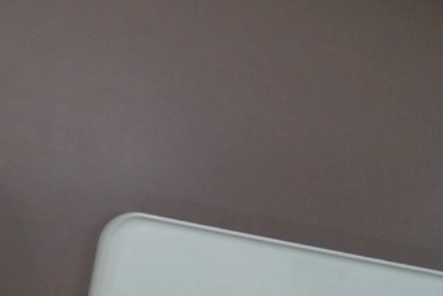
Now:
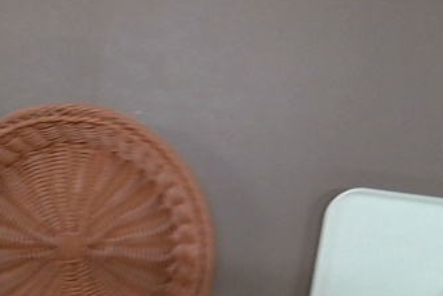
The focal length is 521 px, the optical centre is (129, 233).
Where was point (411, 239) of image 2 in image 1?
[199, 275]
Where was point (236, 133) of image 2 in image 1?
[8, 143]
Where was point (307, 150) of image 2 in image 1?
[86, 168]
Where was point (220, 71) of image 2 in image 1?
out of view
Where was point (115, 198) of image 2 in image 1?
out of view
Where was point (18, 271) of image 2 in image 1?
out of view
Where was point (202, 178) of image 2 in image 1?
out of view
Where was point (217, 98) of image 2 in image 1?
out of view
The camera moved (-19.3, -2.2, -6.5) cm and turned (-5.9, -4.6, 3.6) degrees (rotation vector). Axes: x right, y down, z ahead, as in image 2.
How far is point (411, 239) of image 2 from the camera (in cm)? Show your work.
Same point in image 1: (199, 275)
Lens distortion: small
Without the rotation = (199, 275) rotated by (5.9, 4.6, -3.6) degrees = (243, 216)
Disparity in x = 243 - 411 = -168 px
Pixels from centre = 243 - 129 = 114 px
Depth = (focal length * move right - pixels from centre * move ahead) / disparity = (521 * (-19.3) - 114 * (-6.5)) / (-168) = (-10055.3 - (-741)) / (-168) = -9314.3 / (-168) = 55.4 cm
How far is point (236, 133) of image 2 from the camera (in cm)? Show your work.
Same point in image 1: (8, 143)
Lens distortion: small
Without the rotation = (8, 143) rotated by (5.9, 4.6, -3.6) degrees = (42, 95)
Disparity in x = 42 - 236 = -194 px
Pixels from centre = 42 - 129 = -87 px
Depth = (focal length * move right - pixels from centre * move ahead) / disparity = (521 * (-19.3) - (-87) * (-6.5)) / (-194) = (-10055.3 - 565.5) / (-194) = -10620.8 / (-194) = 54.7 cm
